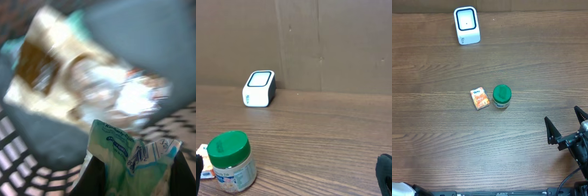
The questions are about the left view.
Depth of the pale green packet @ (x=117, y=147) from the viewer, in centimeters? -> roughly 8.2 centimeters
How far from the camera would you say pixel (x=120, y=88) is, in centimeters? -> roughly 28.0 centimeters
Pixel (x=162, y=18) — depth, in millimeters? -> roughly 307 millimeters
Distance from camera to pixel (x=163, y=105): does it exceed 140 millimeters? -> yes
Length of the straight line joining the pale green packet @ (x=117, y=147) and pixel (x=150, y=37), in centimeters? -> roughly 27.9 centimeters
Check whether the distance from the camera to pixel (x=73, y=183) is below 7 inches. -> no
